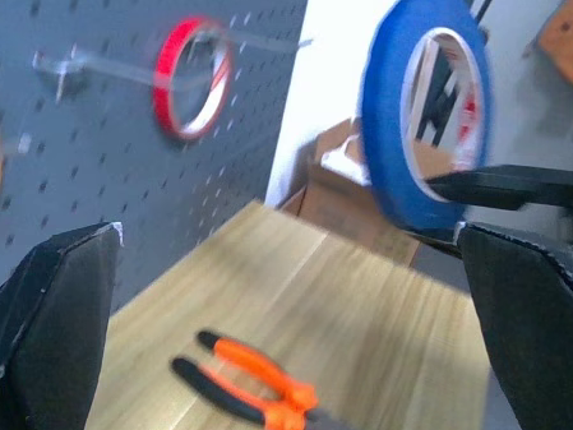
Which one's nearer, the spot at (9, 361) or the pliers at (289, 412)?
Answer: The spot at (9, 361).
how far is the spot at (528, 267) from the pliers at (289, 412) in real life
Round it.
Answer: 29 cm.
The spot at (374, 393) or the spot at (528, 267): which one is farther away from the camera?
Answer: The spot at (374, 393).
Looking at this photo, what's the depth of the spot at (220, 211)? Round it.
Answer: 50 cm.
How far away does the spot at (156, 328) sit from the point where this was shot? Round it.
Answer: 39 cm.
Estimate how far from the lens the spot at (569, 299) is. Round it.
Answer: 8 cm.
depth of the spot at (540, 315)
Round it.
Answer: 8 cm.
